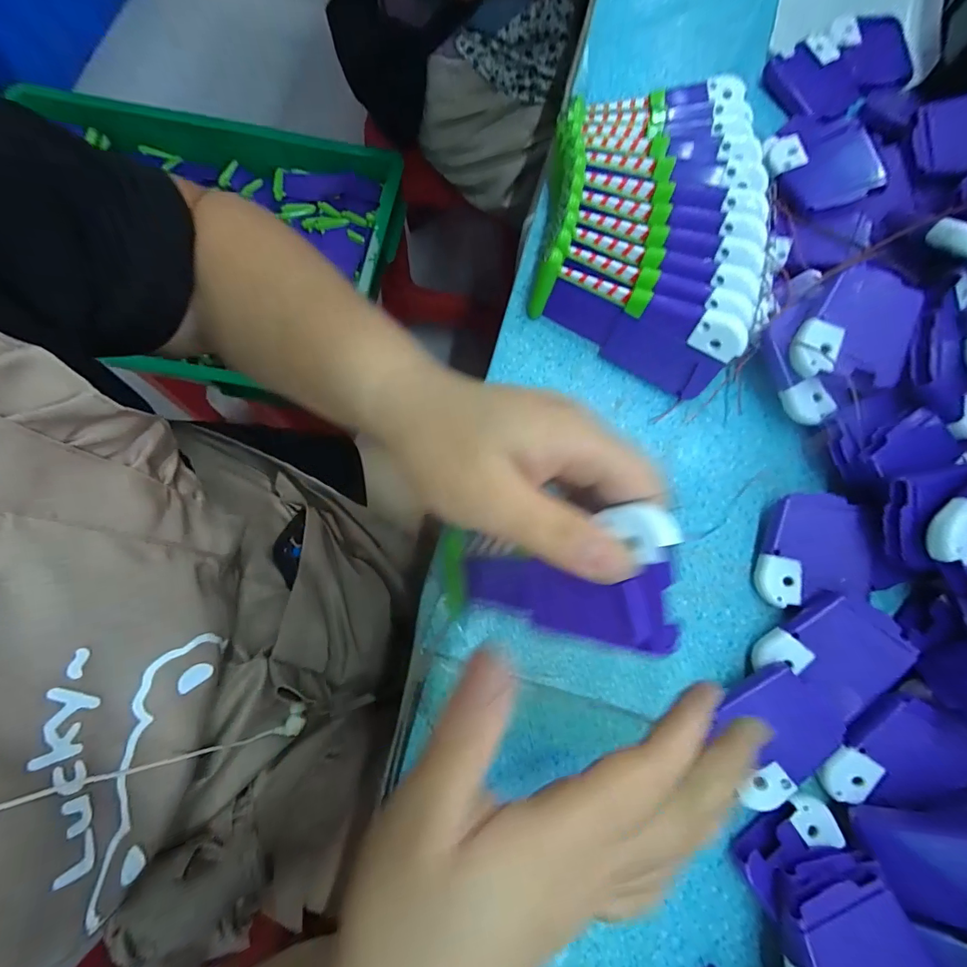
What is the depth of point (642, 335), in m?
0.25
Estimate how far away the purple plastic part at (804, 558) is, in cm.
23.2
